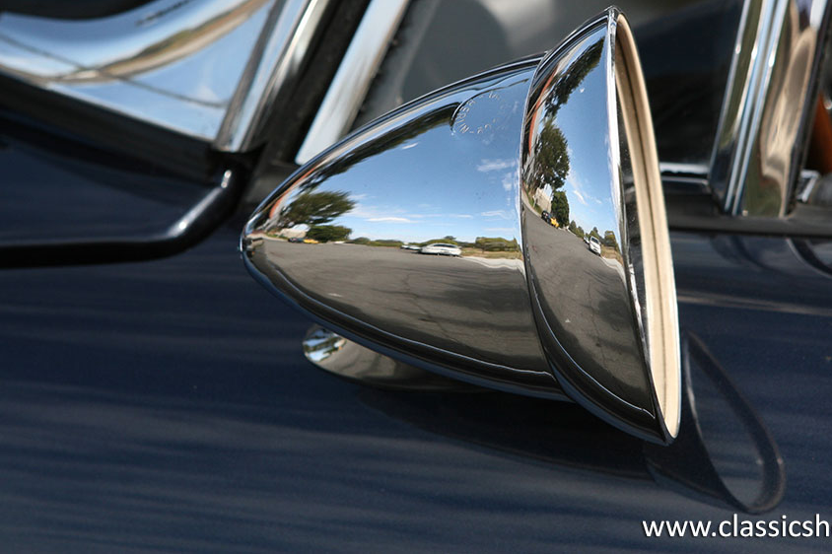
Q: When you look at this photo, can you tell me which of the two, pixel x=239, y=28 or the mirror housing, is positioned farther away from the camera that took it?
A: Pixel x=239, y=28
Q: Camera-to-pixel x=1, y=287 range in centimetres?
A: About 56.7cm
Q: How far into the scene is pixel x=443, y=308, counting from the camera in centimetres?
A: About 45.5cm
Q: Guess how far pixel x=158, y=435 is from the lens. (in centimetres)
A: About 49.3cm
Q: Could you tell me how far apart pixel x=1, y=287 and the mirror housing seen at x=500, y=235 really are in centimetres?
A: About 22.4cm
